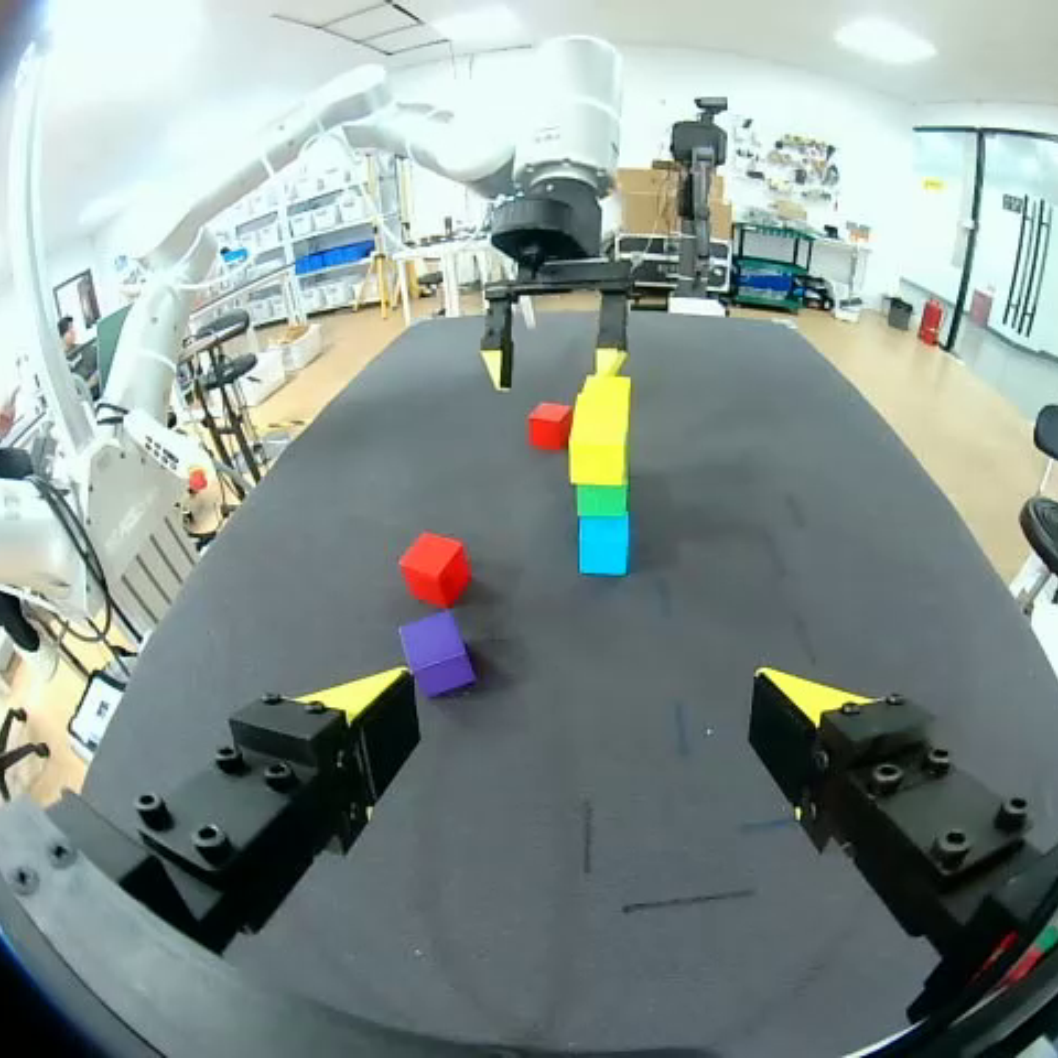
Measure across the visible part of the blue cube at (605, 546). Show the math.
True span ≈ 3.7 cm
Endpoints: (605, 516), (605, 574)
Span in the image = 574 - 516 = 58 px
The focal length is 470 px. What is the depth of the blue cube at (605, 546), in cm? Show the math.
Distance from the camera = focal length × true span / span in the image = 470 × 3.7 / 58 = 30.0 cm
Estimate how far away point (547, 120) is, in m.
0.297
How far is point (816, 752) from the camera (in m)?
0.069
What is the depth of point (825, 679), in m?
0.230
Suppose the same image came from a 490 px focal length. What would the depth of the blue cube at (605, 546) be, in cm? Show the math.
Distance from the camera = focal length × true span / span in the image = 490 × 3.7 / 58 = 31.3 cm
